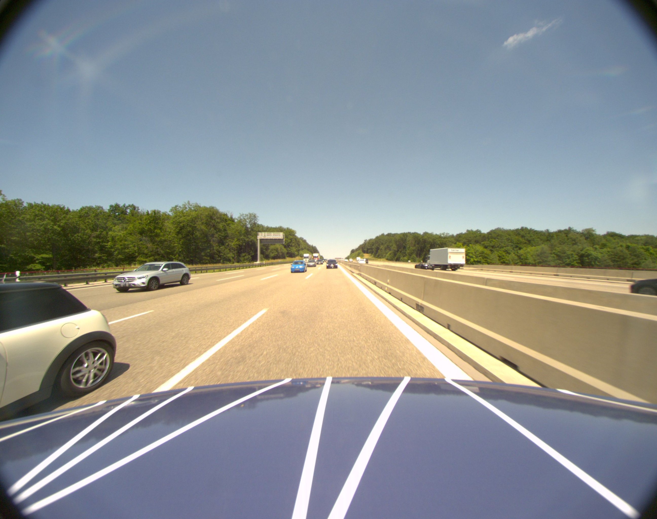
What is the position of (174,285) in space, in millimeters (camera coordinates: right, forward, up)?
(-11151, 16599, -1689)

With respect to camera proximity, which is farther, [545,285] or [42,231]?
[42,231]

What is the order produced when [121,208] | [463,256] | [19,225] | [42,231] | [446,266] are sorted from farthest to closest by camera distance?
1. [121,208]
2. [42,231]
3. [19,225]
4. [446,266]
5. [463,256]

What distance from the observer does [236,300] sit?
31.5 feet

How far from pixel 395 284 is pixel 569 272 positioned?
26.2 meters

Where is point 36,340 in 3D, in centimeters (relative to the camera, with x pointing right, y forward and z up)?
(-303, 238, -81)

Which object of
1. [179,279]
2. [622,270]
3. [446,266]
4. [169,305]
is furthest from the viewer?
[446,266]

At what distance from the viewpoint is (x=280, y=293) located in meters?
11.5

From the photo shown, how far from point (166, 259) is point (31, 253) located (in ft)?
84.6

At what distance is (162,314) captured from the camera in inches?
294

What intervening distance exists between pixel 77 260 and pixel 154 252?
15778mm

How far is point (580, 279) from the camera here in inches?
846

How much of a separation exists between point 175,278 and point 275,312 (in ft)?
36.2

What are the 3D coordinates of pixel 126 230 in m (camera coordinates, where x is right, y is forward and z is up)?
(-60.64, 68.82, 9.36)

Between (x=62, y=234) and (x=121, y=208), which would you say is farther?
(x=121, y=208)

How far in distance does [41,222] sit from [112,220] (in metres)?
19.5

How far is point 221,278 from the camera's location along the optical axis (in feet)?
70.9

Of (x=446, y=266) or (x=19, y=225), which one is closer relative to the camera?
(x=446, y=266)

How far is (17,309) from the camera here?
2390 mm

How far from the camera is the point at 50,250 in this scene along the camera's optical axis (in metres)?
51.4

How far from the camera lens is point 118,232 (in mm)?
59946

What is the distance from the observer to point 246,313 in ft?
23.9

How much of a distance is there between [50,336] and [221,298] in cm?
811
